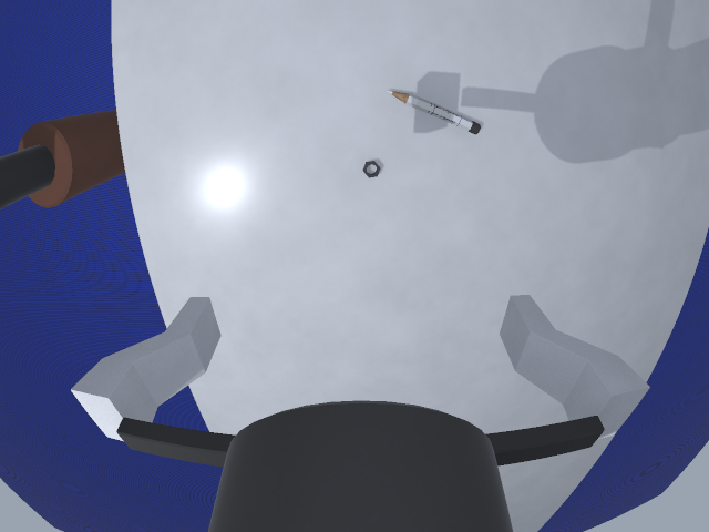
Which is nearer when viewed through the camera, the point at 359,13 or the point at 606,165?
the point at 359,13

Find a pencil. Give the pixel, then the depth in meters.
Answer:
(438, 111), 0.267 meters

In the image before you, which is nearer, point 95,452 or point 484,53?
point 484,53

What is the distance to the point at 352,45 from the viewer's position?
24.9cm

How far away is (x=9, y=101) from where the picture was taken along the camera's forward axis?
79.4 cm

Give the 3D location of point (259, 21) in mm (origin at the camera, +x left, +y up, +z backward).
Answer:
(77, 198, -234)

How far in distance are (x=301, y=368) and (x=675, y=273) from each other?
0.533 meters

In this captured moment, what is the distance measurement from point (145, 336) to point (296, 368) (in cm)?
119.9

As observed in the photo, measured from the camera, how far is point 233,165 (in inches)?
11.32

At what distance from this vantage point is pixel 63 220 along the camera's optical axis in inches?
40.56

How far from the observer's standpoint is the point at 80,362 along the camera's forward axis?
1.338 meters

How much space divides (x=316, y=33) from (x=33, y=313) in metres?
1.835

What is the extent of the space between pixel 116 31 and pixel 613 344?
69.8 cm

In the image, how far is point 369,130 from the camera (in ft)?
0.922

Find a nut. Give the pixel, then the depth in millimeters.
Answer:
(373, 174), 292 millimeters

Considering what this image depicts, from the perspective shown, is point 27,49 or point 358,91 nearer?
point 358,91

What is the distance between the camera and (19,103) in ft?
2.652

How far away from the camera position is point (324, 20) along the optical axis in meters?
0.238

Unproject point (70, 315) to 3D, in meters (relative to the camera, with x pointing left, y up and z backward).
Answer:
(1.261, -0.219, -1.216)
